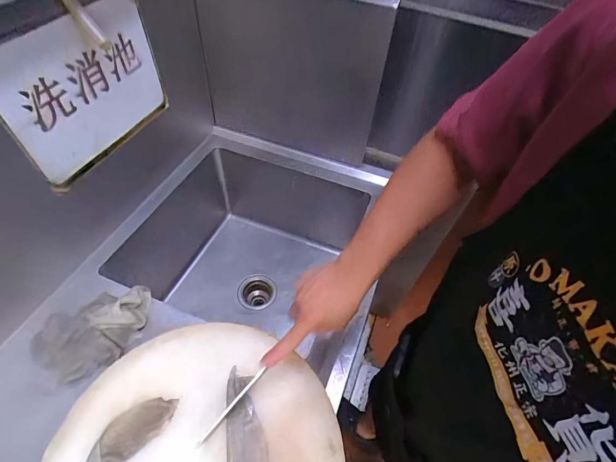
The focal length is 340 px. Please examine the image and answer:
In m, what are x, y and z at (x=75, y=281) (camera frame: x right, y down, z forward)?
(-0.443, 0.096, 0.656)

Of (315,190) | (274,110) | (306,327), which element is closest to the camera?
(306,327)

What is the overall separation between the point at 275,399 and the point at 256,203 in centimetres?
68.4

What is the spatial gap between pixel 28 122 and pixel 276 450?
58.1 centimetres

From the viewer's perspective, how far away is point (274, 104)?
1035 millimetres

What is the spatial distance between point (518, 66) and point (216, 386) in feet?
1.792

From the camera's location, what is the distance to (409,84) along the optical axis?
0.861 meters

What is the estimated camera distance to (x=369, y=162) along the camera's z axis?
0.916 metres

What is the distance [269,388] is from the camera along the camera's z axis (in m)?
0.513

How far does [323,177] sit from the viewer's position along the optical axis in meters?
0.908

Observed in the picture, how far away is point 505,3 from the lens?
61.8 centimetres

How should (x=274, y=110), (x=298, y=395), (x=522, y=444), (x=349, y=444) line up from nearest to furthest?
(x=522, y=444) → (x=298, y=395) → (x=274, y=110) → (x=349, y=444)

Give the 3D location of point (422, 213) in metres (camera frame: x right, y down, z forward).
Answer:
(0.143, -0.022, 0.428)

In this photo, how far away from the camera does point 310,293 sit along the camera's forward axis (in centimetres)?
45.5

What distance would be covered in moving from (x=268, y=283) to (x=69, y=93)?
26.62 inches

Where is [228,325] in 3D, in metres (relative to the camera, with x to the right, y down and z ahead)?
(-0.131, 0.155, 0.562)

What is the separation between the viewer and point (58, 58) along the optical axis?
0.494 meters

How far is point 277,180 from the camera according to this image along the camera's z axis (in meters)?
0.975

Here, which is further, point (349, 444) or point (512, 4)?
point (349, 444)

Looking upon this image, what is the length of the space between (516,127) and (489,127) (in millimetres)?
31

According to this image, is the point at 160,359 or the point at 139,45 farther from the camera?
the point at 139,45

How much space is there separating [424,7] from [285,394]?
0.779m

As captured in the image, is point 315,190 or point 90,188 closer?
point 90,188
